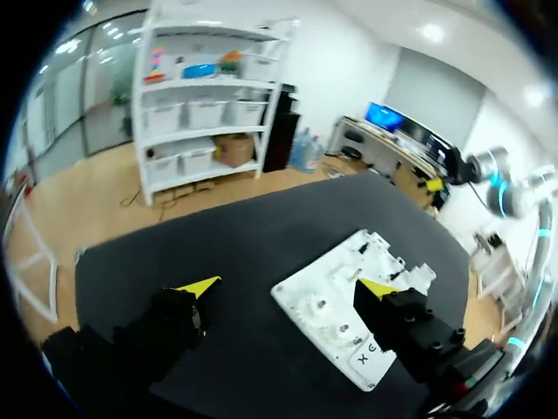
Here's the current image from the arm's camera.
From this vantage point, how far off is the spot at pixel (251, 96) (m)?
1.601 m
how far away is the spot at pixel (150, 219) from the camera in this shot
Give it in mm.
1103 mm
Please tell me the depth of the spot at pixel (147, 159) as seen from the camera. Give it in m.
1.050 m
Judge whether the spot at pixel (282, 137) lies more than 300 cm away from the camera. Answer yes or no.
No
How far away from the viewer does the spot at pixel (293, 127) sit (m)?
1.730 m
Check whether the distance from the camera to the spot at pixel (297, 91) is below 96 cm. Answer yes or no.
No
